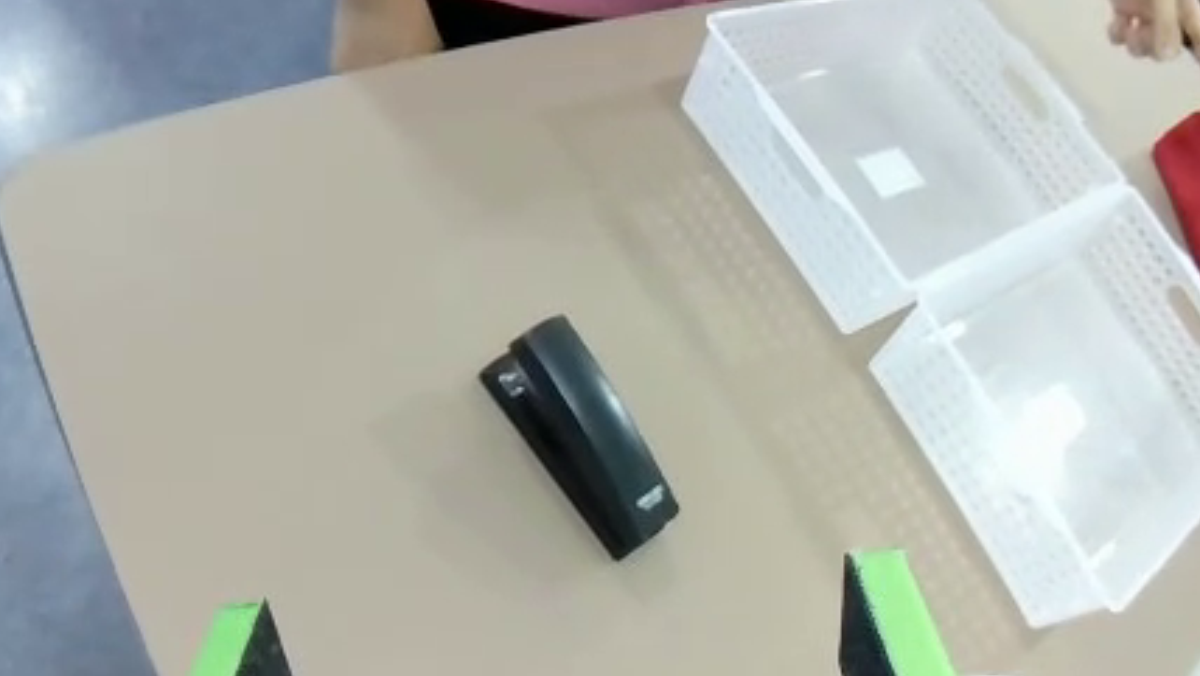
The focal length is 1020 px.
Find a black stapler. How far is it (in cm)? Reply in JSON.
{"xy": [553, 391], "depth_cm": 46.9}
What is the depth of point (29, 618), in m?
1.20
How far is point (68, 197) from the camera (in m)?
0.51
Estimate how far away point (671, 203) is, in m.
0.62
